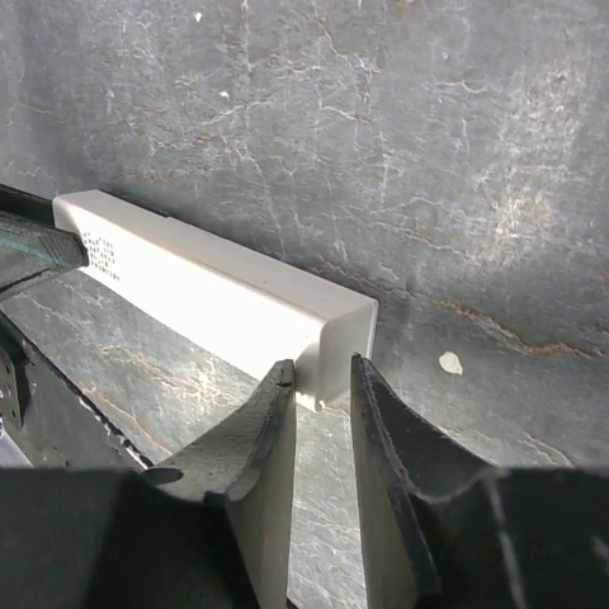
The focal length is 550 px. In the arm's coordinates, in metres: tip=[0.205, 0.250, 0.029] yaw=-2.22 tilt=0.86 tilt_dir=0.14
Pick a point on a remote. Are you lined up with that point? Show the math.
Remote: pixel (215, 286)
Going straight down, the gripper lands at: (324, 369)
Error right in the picture ≈ -0.040 m
Error up in the picture ≈ 0.016 m
Picture right, in the arm's axes = (cos(yaw), sin(yaw)) = (cos(-2.22), sin(-2.22)) = (-0.605, -0.797)
Picture up, in the arm's axes = (-sin(yaw), cos(yaw)) = (0.797, -0.605)
Move = error right × picture right + error up × picture up = -0.040 × (-0.605, -0.797) + 0.016 × (0.797, -0.605) = (0.037, 0.022) m
Goal = tip + move = (0.205, 0.250) + (0.037, 0.022) = (0.242, 0.272) m
Distance to move = √(0.037² + 0.022²) = 0.043 m
Lined up (within 0.02 m)? 0.043 ≥ 0.02, so no
